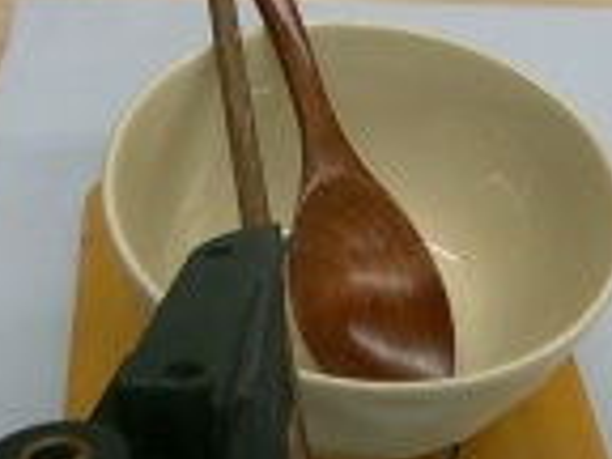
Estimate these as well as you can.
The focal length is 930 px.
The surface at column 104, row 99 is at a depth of 335 mm.
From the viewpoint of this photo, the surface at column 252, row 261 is 96 mm away.
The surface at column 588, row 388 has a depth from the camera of 259 mm.
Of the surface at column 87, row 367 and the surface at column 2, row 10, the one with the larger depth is the surface at column 2, row 10.
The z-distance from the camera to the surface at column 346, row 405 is 179 mm.
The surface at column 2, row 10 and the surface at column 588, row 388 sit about 286 mm from each other.
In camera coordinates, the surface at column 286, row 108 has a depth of 259 mm.
